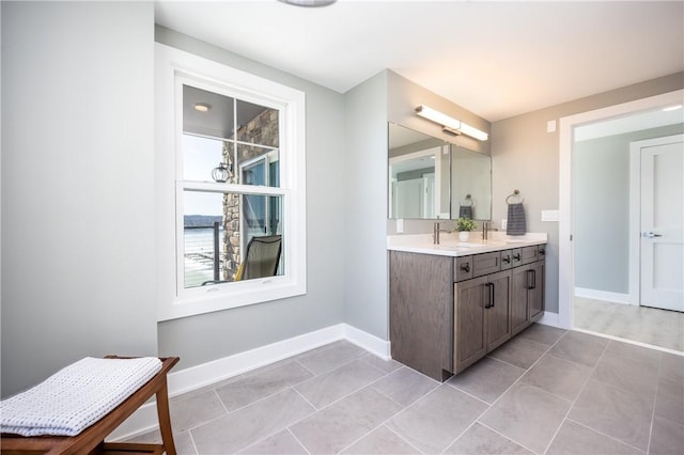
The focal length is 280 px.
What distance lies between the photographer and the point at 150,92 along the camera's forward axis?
149cm

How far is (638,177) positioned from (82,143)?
5.41 m

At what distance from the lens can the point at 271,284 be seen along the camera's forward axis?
2293mm

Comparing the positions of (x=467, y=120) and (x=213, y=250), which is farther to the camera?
(x=467, y=120)

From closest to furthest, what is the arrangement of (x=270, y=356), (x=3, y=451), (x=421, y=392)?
(x=3, y=451) < (x=421, y=392) < (x=270, y=356)

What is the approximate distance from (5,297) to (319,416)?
155cm

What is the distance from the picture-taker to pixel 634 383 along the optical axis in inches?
73.9

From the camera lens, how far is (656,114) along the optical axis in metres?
3.08

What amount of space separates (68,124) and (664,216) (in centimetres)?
557

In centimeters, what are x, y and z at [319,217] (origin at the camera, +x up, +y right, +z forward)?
(9, -20, 250)

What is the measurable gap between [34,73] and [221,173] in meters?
0.99

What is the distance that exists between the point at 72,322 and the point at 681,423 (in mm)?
3126

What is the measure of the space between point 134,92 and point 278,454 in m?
1.93

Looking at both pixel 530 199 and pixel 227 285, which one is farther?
pixel 530 199

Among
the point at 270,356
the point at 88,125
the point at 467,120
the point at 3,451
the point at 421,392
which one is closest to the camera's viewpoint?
the point at 3,451

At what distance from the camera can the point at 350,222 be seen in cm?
261

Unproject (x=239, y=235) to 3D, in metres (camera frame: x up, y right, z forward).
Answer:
(-0.06, -0.81, 2.24)

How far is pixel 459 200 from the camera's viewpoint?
9.91 ft

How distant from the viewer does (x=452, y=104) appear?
286cm

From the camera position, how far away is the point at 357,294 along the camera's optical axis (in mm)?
2553

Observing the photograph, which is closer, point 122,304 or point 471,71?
point 122,304

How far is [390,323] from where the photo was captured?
2279mm

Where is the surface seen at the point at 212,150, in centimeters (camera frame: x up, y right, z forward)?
(56, -94, 204)
